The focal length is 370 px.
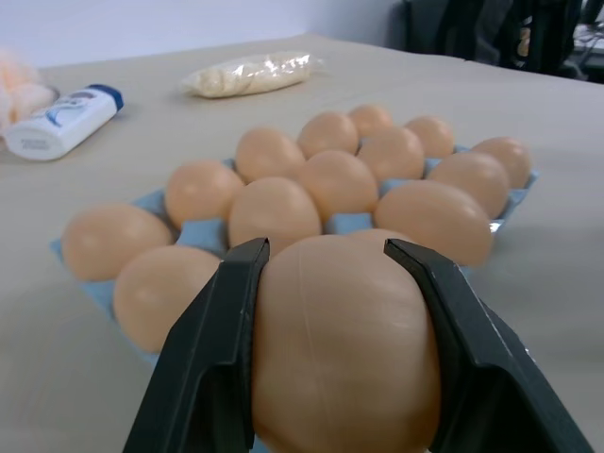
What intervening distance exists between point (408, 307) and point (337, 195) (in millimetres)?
108

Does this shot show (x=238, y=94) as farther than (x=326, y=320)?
Yes

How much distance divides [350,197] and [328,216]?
1.3 centimetres

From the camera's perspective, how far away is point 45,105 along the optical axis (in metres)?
0.354

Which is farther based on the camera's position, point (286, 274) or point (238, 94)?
point (238, 94)

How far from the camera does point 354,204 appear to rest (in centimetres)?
17.2

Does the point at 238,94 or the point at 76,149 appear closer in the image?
the point at 76,149

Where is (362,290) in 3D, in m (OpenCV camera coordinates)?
(0.011, 0.011, 0.068)

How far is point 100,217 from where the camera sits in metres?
0.155

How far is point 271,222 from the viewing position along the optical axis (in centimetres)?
15.5

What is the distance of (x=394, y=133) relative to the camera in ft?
0.713

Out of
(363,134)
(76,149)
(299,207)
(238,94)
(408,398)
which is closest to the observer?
(408,398)

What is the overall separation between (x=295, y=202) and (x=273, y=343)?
10.1 centimetres

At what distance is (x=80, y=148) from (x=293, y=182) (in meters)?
0.259

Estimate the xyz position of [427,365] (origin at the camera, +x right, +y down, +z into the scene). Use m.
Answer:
(0.021, 0.023, 0.063)

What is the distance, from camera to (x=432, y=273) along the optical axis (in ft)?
0.241

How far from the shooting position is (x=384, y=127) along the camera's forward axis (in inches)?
9.54

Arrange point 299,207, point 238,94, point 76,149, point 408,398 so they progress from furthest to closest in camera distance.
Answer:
point 238,94 → point 76,149 → point 299,207 → point 408,398

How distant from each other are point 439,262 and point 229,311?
4.3 cm

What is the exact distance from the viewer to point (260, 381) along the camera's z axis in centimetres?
6.3

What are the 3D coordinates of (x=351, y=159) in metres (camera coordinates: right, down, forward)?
(0.024, -0.033, 0.181)

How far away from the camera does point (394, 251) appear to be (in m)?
0.088

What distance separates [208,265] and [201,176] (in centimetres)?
6.1
